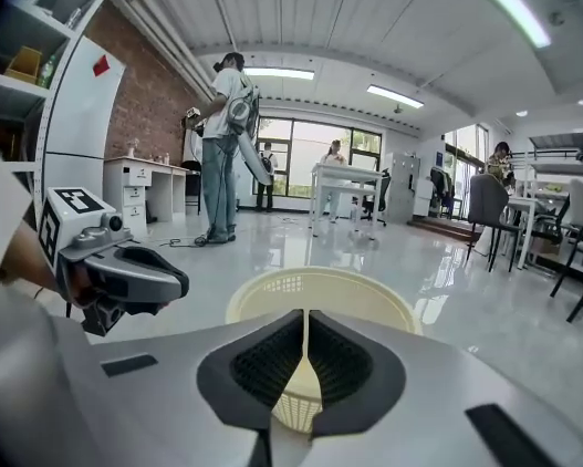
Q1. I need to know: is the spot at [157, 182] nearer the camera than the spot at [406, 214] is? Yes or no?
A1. Yes

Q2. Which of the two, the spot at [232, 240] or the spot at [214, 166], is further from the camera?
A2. The spot at [232, 240]

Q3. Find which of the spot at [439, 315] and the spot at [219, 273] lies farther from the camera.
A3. The spot at [219, 273]

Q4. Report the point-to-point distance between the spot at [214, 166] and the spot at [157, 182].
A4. 1.5 m

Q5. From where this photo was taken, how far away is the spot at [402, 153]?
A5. 3.5 m

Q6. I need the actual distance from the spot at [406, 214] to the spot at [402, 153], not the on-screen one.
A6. 1.6 m

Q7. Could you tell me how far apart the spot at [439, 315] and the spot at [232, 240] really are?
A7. 1.5 m

